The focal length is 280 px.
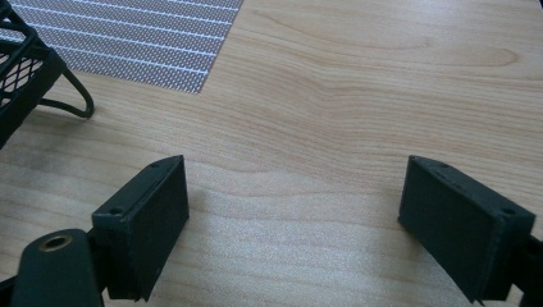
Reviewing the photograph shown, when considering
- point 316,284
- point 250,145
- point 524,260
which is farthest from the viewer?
point 250,145

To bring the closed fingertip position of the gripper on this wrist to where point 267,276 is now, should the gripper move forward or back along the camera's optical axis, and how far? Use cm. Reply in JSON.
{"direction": "back", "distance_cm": 2.0}

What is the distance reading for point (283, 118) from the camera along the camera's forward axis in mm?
123

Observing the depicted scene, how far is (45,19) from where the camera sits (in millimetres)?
156

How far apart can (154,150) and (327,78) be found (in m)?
0.085

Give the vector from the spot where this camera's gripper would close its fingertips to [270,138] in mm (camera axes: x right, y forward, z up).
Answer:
(-9, 6, 13)

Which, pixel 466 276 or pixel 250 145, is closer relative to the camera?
pixel 466 276

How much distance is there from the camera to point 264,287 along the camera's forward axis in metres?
0.091

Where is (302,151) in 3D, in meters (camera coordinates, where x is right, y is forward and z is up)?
(0.013, 0.115, 0.001)

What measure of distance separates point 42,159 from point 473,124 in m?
0.184

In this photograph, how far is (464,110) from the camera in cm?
12.5

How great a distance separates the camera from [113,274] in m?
0.062

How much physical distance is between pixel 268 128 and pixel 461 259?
0.081 metres

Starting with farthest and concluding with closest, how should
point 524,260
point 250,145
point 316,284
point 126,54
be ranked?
1. point 126,54
2. point 250,145
3. point 316,284
4. point 524,260

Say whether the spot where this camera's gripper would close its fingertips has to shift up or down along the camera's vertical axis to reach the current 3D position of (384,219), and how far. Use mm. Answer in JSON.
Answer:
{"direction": "down", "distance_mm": 18}

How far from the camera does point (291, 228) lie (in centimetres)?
10.0

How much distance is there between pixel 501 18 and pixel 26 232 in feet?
0.818

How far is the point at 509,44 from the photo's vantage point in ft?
0.480

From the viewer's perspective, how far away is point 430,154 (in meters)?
0.115

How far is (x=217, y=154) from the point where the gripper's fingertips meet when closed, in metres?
0.032

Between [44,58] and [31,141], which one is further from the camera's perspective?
[31,141]

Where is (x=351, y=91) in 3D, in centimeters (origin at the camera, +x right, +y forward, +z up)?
(3.8, 13.0, 2.9)

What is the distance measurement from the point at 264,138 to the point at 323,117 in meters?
0.028

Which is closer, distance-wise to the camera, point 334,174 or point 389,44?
point 334,174

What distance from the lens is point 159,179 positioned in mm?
74

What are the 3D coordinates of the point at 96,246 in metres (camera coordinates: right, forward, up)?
(-0.038, 0.060, -0.020)

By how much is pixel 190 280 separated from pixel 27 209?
6.9 cm
